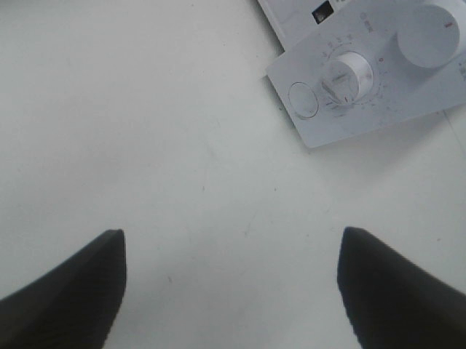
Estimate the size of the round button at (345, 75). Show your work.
Physical size ≈ 3.5 cm
Endpoints: (333, 59), (362, 96)
Apparent size = sqrt((362 - 333)^2 + (96 - 59)^2) = 47 px
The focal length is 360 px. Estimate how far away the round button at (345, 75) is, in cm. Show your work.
Depth = focal length * physical size / apparent size = 360 * 3.5 / 47 = 26.8 cm
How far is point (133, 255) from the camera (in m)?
0.30
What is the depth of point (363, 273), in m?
0.10
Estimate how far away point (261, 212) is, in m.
0.36
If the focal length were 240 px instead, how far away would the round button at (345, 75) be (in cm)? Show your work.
Depth = focal length * physical size / apparent size = 240 * 3.5 / 47 = 17.9 cm
